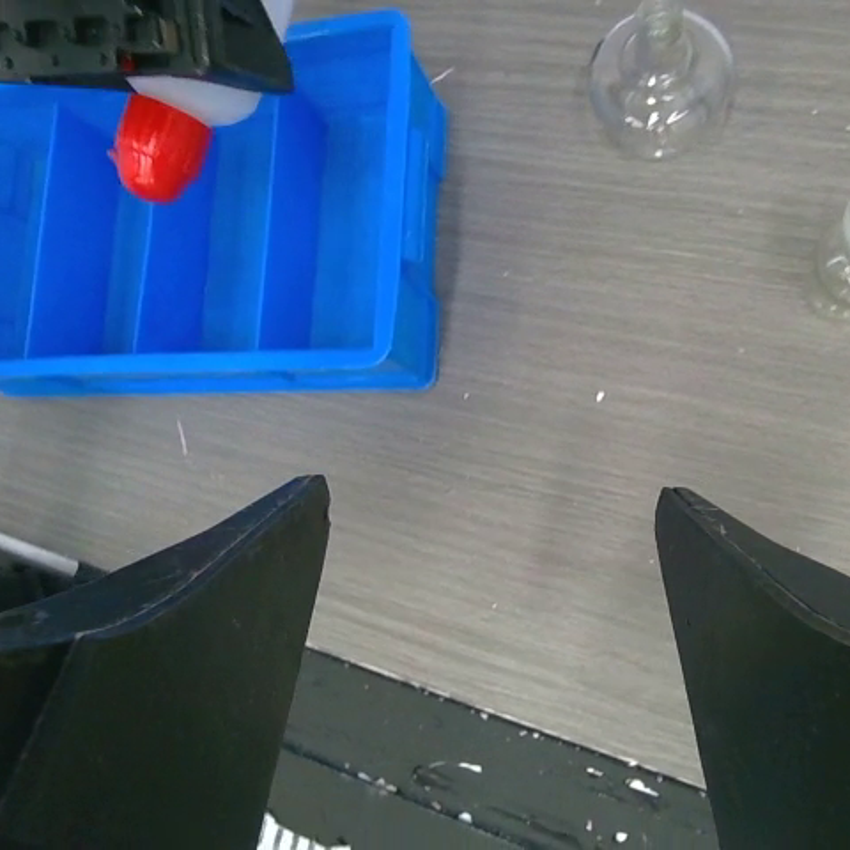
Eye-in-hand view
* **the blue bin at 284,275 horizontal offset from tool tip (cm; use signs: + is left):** 13.1
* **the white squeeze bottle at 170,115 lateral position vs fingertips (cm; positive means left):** 13.2
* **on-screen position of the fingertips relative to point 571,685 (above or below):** above
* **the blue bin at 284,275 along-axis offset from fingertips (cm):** 25.6
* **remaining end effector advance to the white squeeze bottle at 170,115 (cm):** 19.1
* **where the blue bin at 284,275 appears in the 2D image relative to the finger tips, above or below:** above
